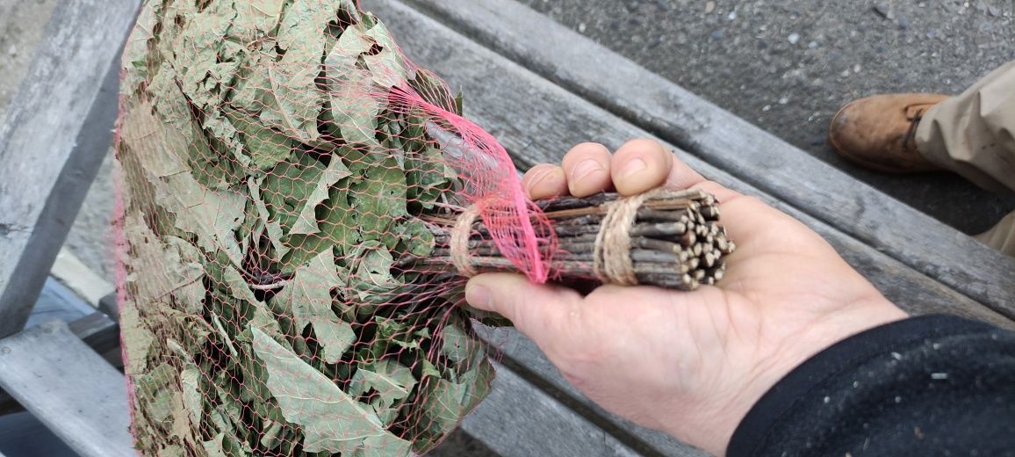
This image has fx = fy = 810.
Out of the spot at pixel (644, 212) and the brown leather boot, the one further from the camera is the brown leather boot.
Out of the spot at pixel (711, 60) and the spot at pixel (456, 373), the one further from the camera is the spot at pixel (711, 60).
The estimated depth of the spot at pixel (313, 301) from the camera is 65.2 cm.
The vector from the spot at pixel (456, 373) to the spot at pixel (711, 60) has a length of 72.0 cm.
